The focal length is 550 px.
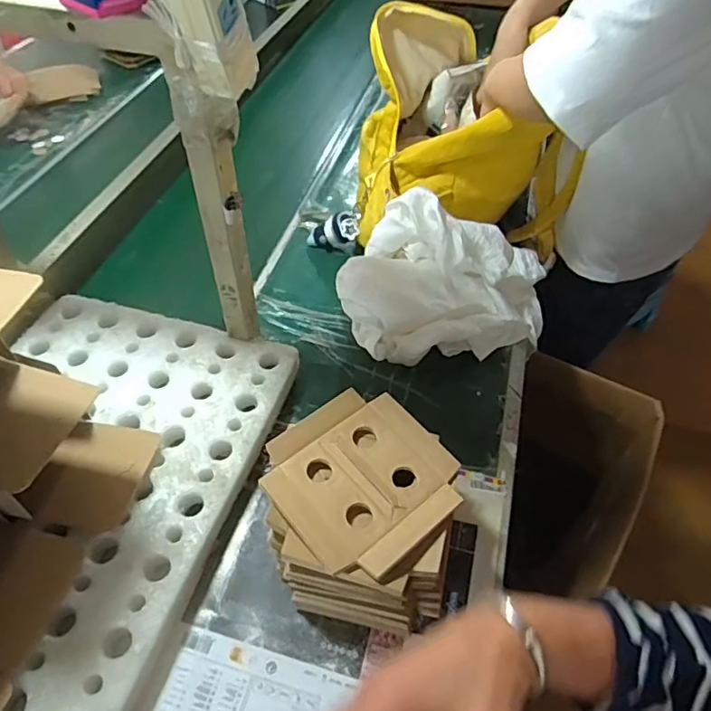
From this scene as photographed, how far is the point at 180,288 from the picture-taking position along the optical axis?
89.6cm

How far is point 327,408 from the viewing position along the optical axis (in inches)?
22.90

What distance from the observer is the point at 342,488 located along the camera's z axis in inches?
20.89

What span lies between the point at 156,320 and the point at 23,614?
0.384 meters

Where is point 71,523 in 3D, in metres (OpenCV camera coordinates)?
(-0.299, 0.176, 0.577)

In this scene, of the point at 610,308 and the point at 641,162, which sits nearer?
the point at 641,162

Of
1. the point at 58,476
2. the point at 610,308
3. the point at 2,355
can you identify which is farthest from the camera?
the point at 610,308

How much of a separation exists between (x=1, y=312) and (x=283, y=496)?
0.280 meters

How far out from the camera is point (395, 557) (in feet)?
1.627

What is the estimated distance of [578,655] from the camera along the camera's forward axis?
293mm

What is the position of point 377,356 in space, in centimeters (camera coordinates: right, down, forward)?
(3.0, 0.2, 75.2)

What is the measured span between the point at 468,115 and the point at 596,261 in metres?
0.294

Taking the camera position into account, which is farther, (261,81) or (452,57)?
(261,81)

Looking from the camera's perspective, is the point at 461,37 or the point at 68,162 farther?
the point at 68,162

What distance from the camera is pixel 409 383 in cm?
74.0

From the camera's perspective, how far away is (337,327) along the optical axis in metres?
0.807

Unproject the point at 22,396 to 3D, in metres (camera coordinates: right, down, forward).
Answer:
(-0.318, 0.039, 0.524)

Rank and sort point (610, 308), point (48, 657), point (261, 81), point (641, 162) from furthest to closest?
1. point (261, 81)
2. point (610, 308)
3. point (641, 162)
4. point (48, 657)

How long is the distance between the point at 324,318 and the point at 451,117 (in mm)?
363

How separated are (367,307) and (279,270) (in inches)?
8.46

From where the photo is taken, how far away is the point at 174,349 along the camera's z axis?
2.397 feet

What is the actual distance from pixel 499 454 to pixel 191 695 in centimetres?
41.7

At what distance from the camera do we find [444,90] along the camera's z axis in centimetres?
81.8
